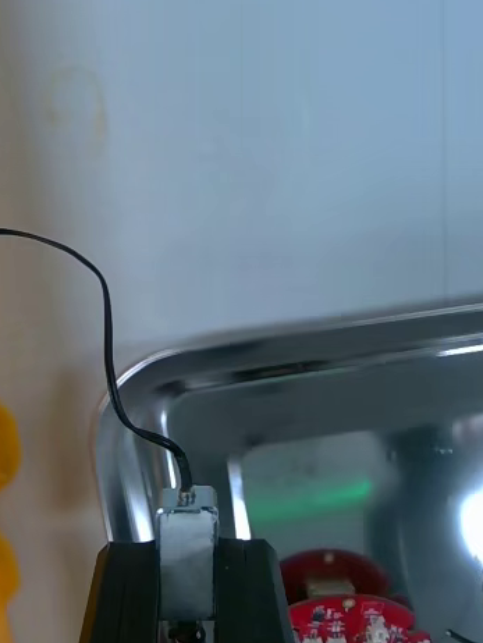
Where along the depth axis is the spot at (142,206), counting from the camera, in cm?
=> approximately 21.3 cm
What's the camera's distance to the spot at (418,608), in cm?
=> approximately 27.6 cm
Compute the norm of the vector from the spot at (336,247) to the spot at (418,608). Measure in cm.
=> approximately 18.3 cm
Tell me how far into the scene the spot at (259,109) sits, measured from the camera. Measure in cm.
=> approximately 20.9 cm
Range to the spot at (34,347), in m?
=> approximately 0.222 m
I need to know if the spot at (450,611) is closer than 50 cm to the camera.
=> yes
